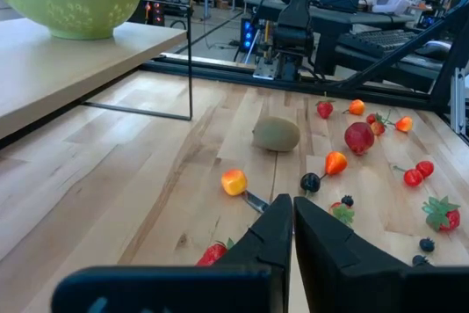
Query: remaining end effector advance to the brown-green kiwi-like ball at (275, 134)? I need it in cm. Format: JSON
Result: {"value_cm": 31.2}
